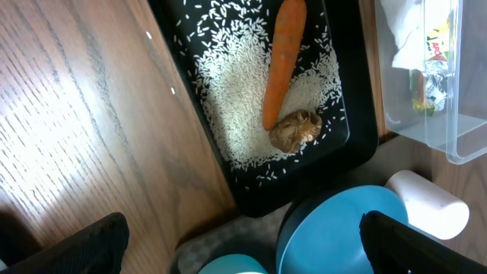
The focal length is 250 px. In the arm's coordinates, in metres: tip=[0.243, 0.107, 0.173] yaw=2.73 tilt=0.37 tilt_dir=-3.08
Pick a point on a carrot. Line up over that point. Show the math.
Carrot: pixel (291, 15)
Going straight down, the gripper lands at: (189, 122)
Offset right in the image ≈ 0.097 m
Offset up in the image ≈ 0.105 m
Image right, in the arm's axes = (cos(yaw), sin(yaw)) = (cos(2.73), sin(2.73)) = (-0.916, 0.400)
Image up, in the arm's axes = (-sin(yaw), cos(yaw)) = (-0.400, -0.916)
Move = offset right · image right + offset up · image up = 0.097 · (-0.916, 0.400) + 0.105 · (-0.400, -0.916) = (-0.131, -0.057) m
New position = tip + move = (0.243, 0.107) + (-0.131, -0.057) = (0.112, 0.050) m
Length of the move = √((-0.131)² + (-0.057)²) = 0.143 m
Lined up before the move (within 0.02 m)? 0.143 ≥ 0.02, so no
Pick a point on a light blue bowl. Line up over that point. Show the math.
Light blue bowl: pixel (320, 248)
Going straight down, the gripper lands at: (189, 122)
Offset right in the image ≈ 0.183 m
Offset up in the image ≈ -0.207 m
Image right, in the arm's axes = (cos(yaw), sin(yaw)) = (cos(2.73), sin(2.73)) = (-0.916, 0.400)
Image up, in the arm's axes = (-sin(yaw), cos(yaw)) = (-0.400, -0.916)
Move = offset right · image right + offset up · image up = 0.183 · (-0.916, 0.400) + (-0.207) · (-0.400, -0.916) = (-0.085, 0.263) m
New position = tip + move = (0.243, 0.107) + (-0.085, 0.263) = (0.158, 0.370) m
Length of the move = √((-0.085)² + 0.263²) = 0.276 m
Lined up before the move (within 0.02 m)? 0.276 ≥ 0.02, so no
